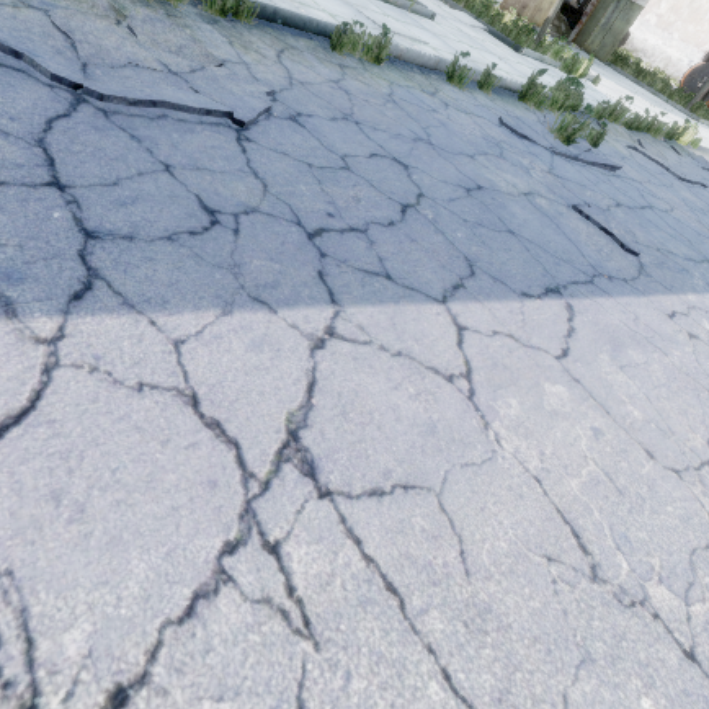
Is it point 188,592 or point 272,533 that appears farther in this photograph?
point 272,533

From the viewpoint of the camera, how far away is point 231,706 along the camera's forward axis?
1108 mm

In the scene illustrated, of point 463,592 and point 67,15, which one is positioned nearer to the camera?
point 463,592

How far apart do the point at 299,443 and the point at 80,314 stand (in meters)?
0.81

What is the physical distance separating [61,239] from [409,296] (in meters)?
1.51

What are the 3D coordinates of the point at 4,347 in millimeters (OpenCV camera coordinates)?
(-991, -22, 1444)

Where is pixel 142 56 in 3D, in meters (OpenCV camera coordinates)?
(-1.33, -1.87, 3.19)

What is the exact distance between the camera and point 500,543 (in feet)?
5.67

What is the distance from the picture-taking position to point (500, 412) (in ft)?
7.27

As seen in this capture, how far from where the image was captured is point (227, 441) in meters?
1.55

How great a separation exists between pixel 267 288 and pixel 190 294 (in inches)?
13.2

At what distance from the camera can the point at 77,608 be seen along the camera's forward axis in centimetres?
111

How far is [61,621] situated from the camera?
1078 millimetres

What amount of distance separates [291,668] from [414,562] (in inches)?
18.6

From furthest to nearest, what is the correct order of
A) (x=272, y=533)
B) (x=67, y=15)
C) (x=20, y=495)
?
(x=67, y=15) > (x=272, y=533) > (x=20, y=495)

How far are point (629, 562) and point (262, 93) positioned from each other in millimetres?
3381

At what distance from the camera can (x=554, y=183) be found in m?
5.17

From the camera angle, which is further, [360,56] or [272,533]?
[360,56]

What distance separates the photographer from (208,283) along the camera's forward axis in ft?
6.55

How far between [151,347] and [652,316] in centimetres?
346

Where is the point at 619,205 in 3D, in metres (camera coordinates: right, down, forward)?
(2.84, -1.61, 5.67)

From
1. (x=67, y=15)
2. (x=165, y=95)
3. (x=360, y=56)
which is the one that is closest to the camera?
(x=165, y=95)

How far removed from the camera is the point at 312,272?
2.35 meters
